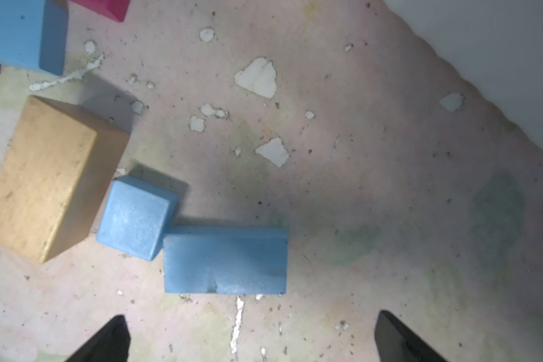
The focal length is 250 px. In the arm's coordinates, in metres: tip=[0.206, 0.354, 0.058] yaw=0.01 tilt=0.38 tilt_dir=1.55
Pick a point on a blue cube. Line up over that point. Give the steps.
Blue cube: at (140, 205)
Spot straight below the gripper: (247, 282)
Error right in the image: about -0.051 m
Error up in the image: about 0.037 m
Image right, in the arm's axes = (cos(yaw), sin(yaw)) = (cos(0.01), sin(0.01)) = (1.000, 0.010)
Image up, in the arm's axes = (-sin(yaw), cos(yaw)) = (-0.010, 1.000)
Move = error right * image right + error up * image up = -0.051 * (1.000, 0.010) + 0.037 * (-0.010, 1.000) = (-0.051, 0.036) m
Target = tip + move = (0.206, 0.354) + (-0.051, 0.036) = (0.155, 0.390) m
Distance to move = sqrt((-0.051)^2 + 0.036^2) = 0.062 m
Already lined up (within 0.02 m)? 0.062 >= 0.02, so no
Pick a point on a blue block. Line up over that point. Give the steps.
Blue block: at (17, 21)
Spot straight below the gripper: (247, 282)
Error right in the image: about -0.101 m
Error up in the image: about 0.113 m
Image right, in the arm's axes = (cos(yaw), sin(yaw)) = (cos(0.01), sin(0.01)) = (1.000, 0.010)
Image up, in the arm's axes = (-sin(yaw), cos(yaw)) = (-0.010, 1.000)
Move = error right * image right + error up * image up = -0.101 * (1.000, 0.010) + 0.113 * (-0.010, 1.000) = (-0.102, 0.112) m
Target = tip + move = (0.206, 0.354) + (-0.102, 0.112) = (0.104, 0.466) m
Distance to move = sqrt((-0.102)^2 + 0.112^2) = 0.151 m
Already lined up (within 0.02 m)? 0.151 >= 0.02, so no
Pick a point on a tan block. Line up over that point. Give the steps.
Tan block: at (65, 152)
Spot straight below the gripper: (247, 282)
Error right in the image: about -0.075 m
Error up in the image: about 0.060 m
Image right, in the arm's axes = (cos(yaw), sin(yaw)) = (cos(0.01), sin(0.01)) = (1.000, 0.010)
Image up, in the arm's axes = (-sin(yaw), cos(yaw)) = (-0.010, 1.000)
Move = error right * image right + error up * image up = -0.075 * (1.000, 0.010) + 0.060 * (-0.010, 1.000) = (-0.076, 0.059) m
Target = tip + move = (0.206, 0.354) + (-0.076, 0.059) = (0.130, 0.413) m
Distance to move = sqrt((-0.076)^2 + 0.059^2) = 0.096 m
Already lined up (within 0.02 m)? 0.096 >= 0.02, so no
